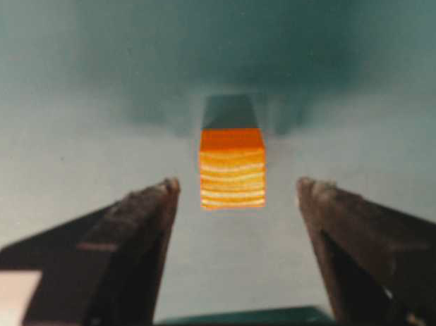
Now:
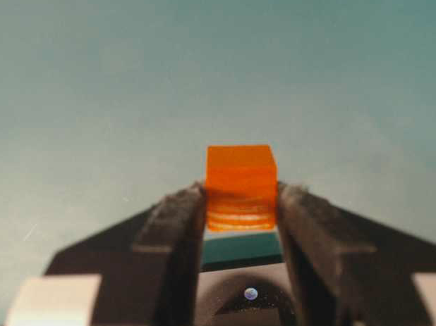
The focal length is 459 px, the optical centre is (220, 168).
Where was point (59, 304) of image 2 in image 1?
on the gripper
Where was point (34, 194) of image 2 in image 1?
out of view
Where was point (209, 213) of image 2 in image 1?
moved
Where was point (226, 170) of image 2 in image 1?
moved
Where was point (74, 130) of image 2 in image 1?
out of view
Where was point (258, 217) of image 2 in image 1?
moved
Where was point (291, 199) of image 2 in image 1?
on the gripper
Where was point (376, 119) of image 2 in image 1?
out of view
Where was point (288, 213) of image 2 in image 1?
on the gripper
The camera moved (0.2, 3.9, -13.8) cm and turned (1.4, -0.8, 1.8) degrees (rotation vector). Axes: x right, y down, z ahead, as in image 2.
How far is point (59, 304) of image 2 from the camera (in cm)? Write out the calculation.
Match in image 1: it moves with the camera, so can't triangulate
Depth: about 7.6 cm
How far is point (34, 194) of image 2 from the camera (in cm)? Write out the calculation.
Match in image 1: out of view, so can't triangulate
Depth: about 32.6 cm
